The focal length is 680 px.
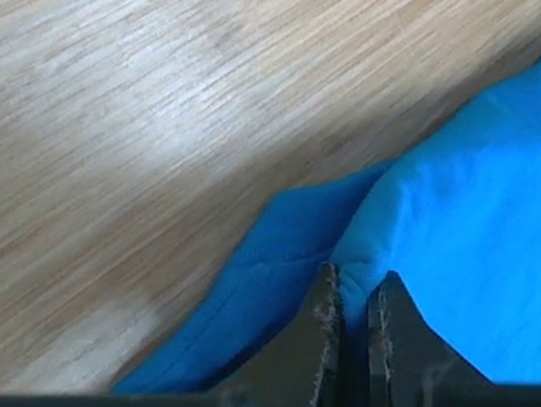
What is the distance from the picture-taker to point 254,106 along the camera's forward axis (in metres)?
0.162

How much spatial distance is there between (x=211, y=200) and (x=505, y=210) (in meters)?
0.095

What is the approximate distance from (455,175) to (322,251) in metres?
0.046

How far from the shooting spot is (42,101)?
13.3 cm

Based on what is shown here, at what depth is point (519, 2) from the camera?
21.3 cm

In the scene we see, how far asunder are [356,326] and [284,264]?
36 mm

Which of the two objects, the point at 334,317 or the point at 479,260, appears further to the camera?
the point at 479,260

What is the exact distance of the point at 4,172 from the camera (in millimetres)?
133

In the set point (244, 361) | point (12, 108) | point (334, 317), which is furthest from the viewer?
point (244, 361)

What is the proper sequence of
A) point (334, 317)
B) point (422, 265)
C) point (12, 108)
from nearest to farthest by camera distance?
1. point (334, 317)
2. point (12, 108)
3. point (422, 265)

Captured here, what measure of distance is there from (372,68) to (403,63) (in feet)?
0.040

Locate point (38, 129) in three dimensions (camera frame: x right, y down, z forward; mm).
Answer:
(-43, -14, 135)

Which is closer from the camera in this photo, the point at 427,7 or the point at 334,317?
the point at 334,317

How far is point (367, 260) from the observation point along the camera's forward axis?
147 mm

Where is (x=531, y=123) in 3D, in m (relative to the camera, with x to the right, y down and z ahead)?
(0.081, -0.025, 0.201)

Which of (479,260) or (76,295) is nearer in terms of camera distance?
(76,295)

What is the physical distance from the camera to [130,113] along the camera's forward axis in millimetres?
144

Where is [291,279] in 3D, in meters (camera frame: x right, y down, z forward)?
(0.005, 0.018, 0.161)

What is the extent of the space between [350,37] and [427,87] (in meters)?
0.035

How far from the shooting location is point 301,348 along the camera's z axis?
0.095 m

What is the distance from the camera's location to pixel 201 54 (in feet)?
0.493

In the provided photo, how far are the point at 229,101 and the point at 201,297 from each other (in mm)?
46

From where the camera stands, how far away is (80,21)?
134 mm
